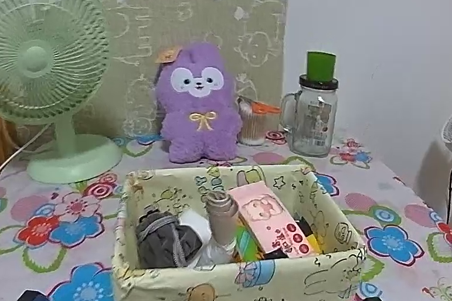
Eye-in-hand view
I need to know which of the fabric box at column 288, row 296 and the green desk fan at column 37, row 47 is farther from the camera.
green desk fan
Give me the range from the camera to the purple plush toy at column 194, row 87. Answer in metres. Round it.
0.60
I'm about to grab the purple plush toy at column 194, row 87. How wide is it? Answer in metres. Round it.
0.12
